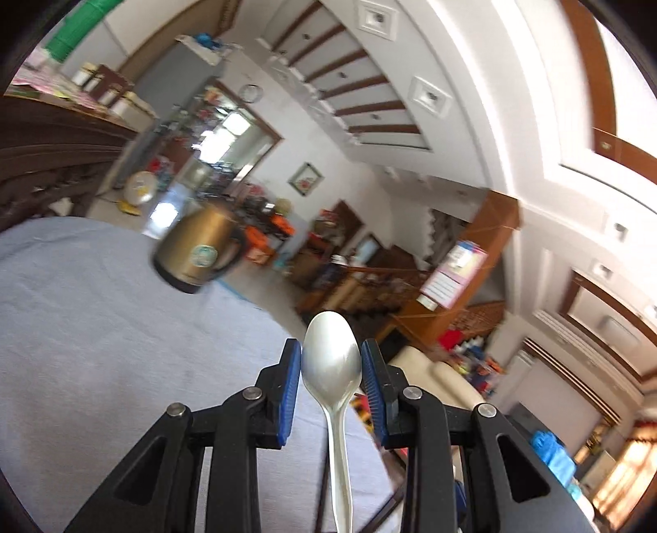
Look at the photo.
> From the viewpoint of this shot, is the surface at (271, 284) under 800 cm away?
Yes.
